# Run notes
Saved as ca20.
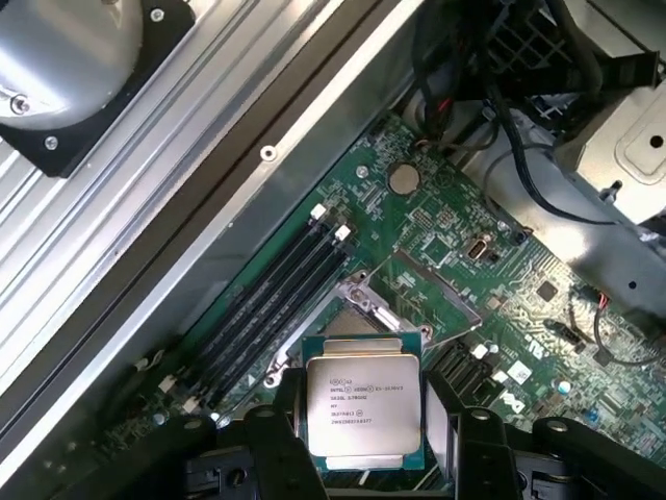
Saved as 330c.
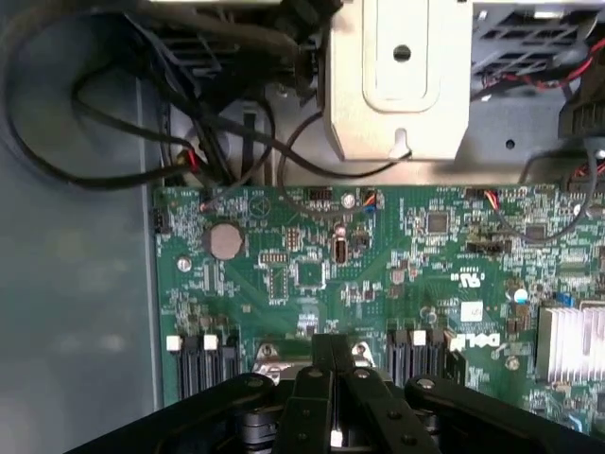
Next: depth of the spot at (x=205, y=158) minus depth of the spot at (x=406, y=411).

approx. 136 mm

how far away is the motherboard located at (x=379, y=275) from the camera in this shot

approx. 218 mm

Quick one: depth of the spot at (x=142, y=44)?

approx. 159 mm

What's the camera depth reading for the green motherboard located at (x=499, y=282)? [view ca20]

approx. 275 mm

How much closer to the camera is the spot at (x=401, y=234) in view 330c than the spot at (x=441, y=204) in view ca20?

60 mm

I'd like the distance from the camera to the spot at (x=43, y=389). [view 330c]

approx. 122 mm

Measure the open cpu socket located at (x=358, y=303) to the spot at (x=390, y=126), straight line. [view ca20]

approx. 121 mm

